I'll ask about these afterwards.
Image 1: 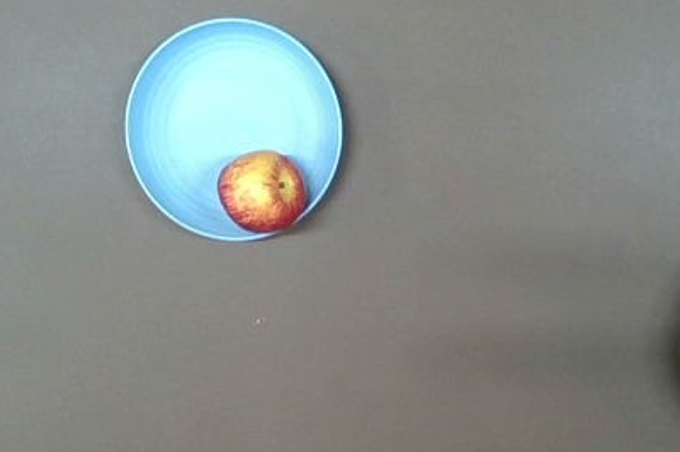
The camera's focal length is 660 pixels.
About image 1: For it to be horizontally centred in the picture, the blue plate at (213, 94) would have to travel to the right.
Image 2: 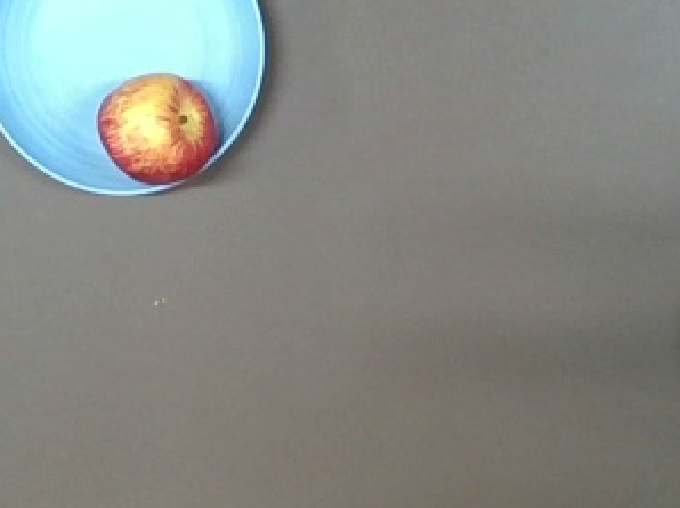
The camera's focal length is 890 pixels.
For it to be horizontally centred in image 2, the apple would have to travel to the right.
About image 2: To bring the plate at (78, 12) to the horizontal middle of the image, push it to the right.
